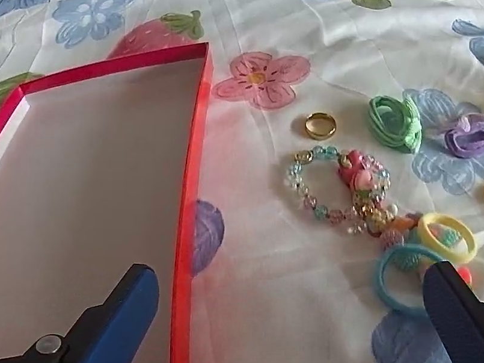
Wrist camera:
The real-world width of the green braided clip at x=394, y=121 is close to 3.8 cm.
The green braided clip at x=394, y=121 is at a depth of 26.3 cm.
